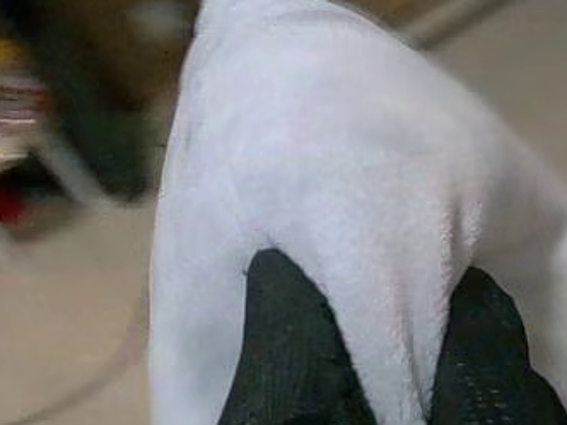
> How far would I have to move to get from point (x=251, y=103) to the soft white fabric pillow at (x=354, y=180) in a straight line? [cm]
4.4 centimeters.
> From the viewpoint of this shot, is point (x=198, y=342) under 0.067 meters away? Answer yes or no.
No.
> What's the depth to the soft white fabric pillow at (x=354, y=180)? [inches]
3.1 inches.
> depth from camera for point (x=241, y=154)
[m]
0.109 meters.
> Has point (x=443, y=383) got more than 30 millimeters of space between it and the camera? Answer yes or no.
Yes.
